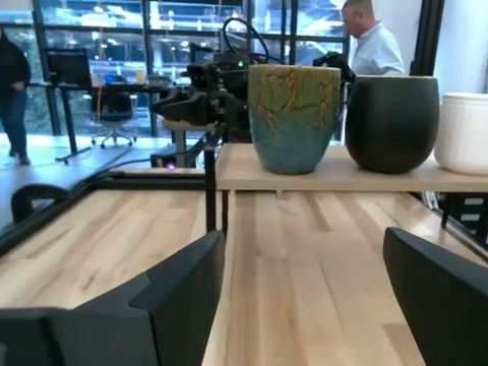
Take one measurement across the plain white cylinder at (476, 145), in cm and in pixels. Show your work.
Actual size ~ 9.5 cm
Endpoints: (472, 174), (484, 94)
Apparent size = sqrt((484 - 472)**2 + (174 - 94)**2) = 81 px
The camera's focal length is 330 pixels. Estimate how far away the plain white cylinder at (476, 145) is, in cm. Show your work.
Distance = focal length * actual size / apparent size = 330 * 9.5 / 81 = 38.7 cm
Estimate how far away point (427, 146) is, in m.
0.381
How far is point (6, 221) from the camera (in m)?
2.451
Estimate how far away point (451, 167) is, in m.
0.414
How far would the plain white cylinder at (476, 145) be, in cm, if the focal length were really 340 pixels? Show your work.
Distance = focal length * actual size / apparent size = 340 * 9.5 / 81 = 39.9 cm
